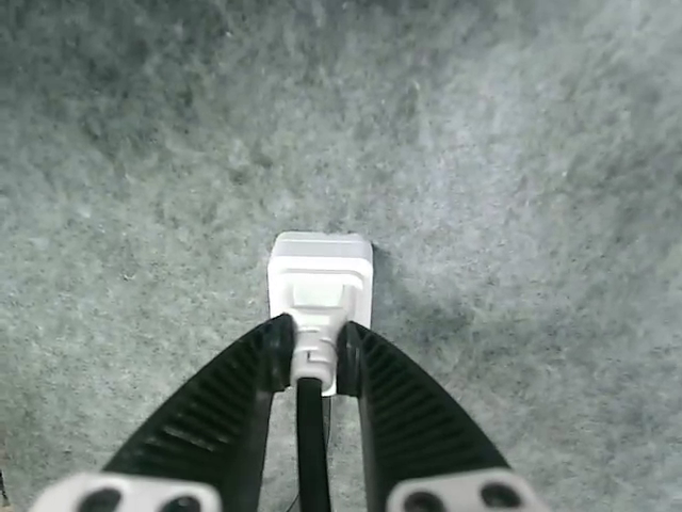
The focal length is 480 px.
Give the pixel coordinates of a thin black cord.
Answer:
(310,437)

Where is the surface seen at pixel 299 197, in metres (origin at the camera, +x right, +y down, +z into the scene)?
(-0.014, -0.016, 0.131)

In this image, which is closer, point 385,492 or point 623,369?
point 385,492

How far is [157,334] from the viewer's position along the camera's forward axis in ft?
0.548

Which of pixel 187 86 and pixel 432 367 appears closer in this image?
pixel 187 86

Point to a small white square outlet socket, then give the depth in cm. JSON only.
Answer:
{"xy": [319, 257], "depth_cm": 12.2}

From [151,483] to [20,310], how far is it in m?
0.133

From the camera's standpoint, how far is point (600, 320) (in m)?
0.137

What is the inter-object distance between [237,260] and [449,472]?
89 mm

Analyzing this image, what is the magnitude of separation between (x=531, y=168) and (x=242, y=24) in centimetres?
7.6

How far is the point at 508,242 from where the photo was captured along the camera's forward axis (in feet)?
0.422

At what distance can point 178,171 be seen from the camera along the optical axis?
0.132 m

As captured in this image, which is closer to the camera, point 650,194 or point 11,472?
point 650,194

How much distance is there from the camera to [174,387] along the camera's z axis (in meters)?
0.181

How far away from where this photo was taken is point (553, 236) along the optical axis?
126 mm

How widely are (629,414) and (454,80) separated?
12.1 centimetres

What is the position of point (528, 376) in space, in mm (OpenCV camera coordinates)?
(56, 38, 152)

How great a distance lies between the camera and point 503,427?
165mm

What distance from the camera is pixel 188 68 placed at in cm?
11.7

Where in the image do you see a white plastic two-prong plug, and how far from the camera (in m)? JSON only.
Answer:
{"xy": [317, 310], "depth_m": 0.123}
